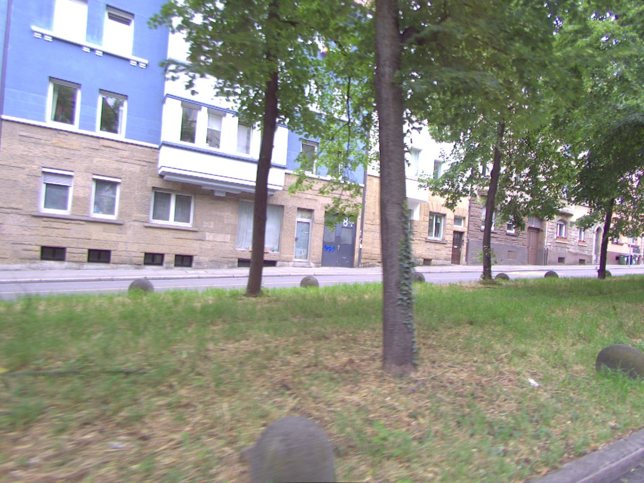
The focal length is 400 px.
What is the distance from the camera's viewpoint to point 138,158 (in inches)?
644

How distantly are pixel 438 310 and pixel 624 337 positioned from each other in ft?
8.14

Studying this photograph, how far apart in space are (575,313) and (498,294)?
2.45 meters

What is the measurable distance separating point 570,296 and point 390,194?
7.02 metres

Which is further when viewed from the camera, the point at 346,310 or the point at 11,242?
the point at 11,242

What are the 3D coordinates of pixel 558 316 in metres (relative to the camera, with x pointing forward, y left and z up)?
(6.00, -3.62, -1.11)

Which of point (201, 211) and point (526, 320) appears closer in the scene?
point (526, 320)

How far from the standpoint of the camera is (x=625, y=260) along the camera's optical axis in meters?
33.4

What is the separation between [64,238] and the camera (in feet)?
49.6

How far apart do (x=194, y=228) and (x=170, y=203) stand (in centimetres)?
145

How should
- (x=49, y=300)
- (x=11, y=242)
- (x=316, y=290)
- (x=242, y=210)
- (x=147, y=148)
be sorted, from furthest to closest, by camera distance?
(x=242, y=210)
(x=147, y=148)
(x=11, y=242)
(x=316, y=290)
(x=49, y=300)

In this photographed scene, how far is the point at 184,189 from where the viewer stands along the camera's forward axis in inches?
689

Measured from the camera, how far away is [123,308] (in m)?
5.43

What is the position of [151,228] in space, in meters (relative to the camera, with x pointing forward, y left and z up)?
(16.66, 7.11, 0.53)

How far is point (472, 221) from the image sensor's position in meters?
26.5

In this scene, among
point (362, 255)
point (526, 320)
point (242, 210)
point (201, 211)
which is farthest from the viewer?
point (362, 255)

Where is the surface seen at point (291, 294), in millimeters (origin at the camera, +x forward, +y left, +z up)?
(7687, 593, -997)

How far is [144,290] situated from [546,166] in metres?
12.3

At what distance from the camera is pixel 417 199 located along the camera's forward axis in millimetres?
23958

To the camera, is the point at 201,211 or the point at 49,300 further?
the point at 201,211

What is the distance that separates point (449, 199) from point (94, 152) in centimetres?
1339

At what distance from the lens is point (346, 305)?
6.83 metres

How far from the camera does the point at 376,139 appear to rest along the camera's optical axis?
4.06 metres
